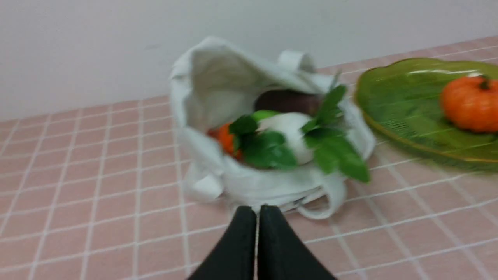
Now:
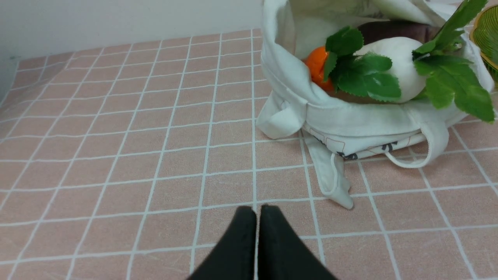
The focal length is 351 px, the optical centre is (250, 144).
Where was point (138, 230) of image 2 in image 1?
out of view
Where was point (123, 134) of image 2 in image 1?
[49, 209]
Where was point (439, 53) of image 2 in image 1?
[321, 127]
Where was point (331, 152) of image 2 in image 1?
hidden
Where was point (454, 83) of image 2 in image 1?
[337, 152]
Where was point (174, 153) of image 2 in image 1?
[103, 226]
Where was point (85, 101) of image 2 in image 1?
[3, 179]
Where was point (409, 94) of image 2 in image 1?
[305, 159]
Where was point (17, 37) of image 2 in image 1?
out of view
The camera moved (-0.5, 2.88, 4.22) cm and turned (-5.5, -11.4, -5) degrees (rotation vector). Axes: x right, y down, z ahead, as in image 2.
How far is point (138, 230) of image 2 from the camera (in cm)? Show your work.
Same point in image 1: out of view, so can't triangulate
Estimated depth ≈ 28.3 cm
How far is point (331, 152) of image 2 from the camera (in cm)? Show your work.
Same point in image 1: hidden, so can't triangulate
Estimated depth ≈ 32.3 cm
